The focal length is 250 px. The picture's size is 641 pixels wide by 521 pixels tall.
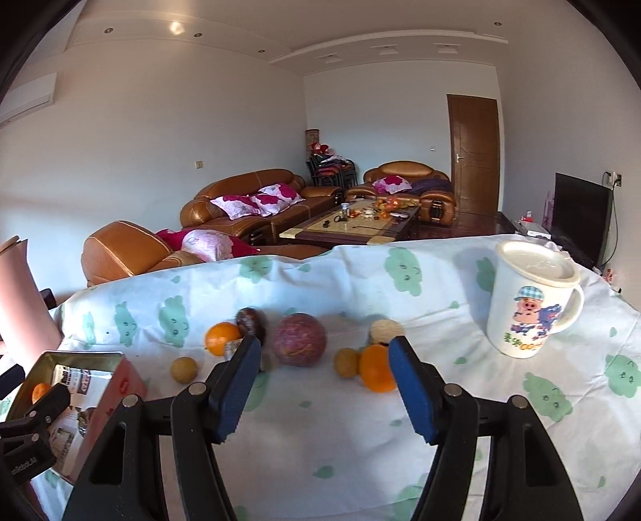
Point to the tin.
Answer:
[120,384]

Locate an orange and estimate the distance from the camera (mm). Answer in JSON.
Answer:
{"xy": [375, 368], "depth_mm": 178}

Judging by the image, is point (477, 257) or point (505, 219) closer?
point (477, 257)

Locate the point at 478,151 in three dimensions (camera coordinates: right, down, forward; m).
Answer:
(2.568, -2.056, 3.104)

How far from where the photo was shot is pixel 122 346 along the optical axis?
0.788 ft

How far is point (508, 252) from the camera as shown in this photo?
0.190 metres

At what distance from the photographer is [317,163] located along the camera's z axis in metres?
3.832

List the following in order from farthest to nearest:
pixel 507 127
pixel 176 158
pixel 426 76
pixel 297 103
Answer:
pixel 297 103, pixel 426 76, pixel 507 127, pixel 176 158

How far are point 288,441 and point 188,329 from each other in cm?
18.4

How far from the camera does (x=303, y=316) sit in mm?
214

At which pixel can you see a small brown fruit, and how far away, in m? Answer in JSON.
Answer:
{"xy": [347, 363], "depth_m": 0.197}

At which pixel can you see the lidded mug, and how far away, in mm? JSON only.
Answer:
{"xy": [529, 300], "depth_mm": 154}

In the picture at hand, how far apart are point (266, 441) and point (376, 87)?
468.5 centimetres

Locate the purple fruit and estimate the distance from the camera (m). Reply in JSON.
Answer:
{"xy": [299, 339], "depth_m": 0.197}

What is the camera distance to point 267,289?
0.264 m

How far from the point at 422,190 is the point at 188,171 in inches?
116.77

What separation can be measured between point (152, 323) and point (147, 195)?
94.59 inches

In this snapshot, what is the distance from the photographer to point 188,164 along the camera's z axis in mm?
2254

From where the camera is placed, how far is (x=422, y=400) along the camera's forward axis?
2.70 inches

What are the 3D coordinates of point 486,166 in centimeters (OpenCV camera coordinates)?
(272.1, -182.4, 315.2)

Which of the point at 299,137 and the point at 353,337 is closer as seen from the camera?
the point at 353,337

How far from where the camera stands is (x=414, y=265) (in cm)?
27.7
